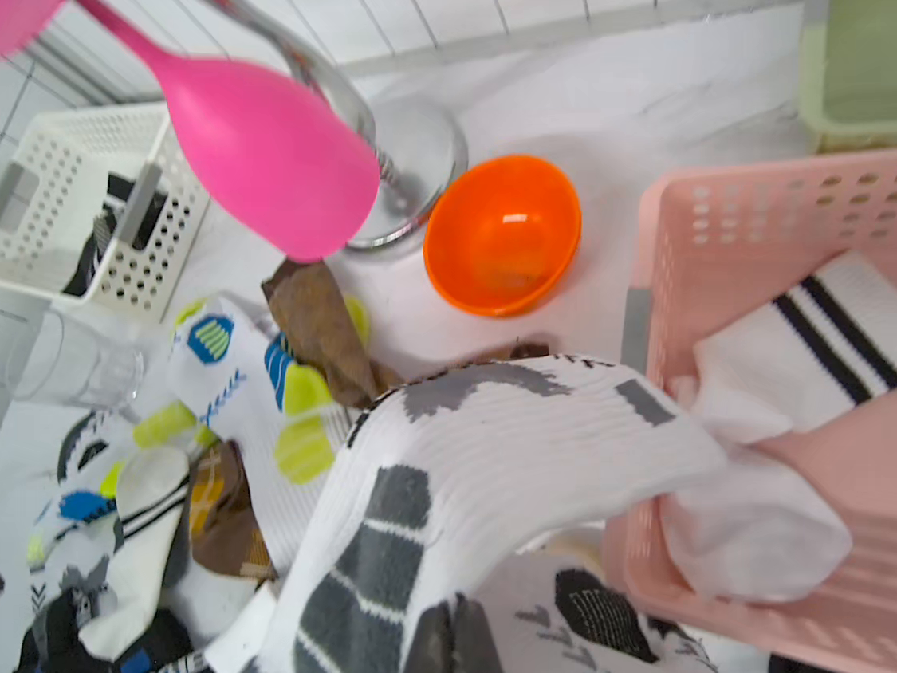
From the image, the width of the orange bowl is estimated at 100 mm.
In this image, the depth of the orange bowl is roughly 398 mm.
